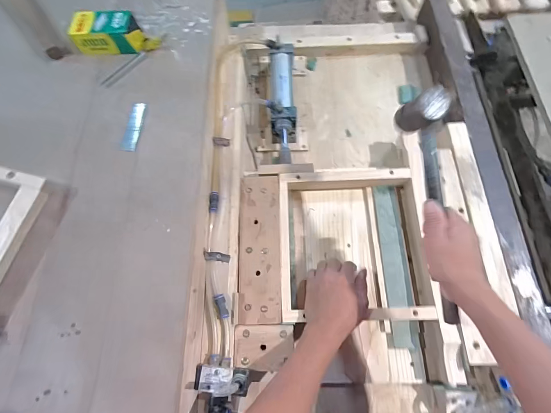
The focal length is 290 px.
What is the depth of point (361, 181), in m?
0.535
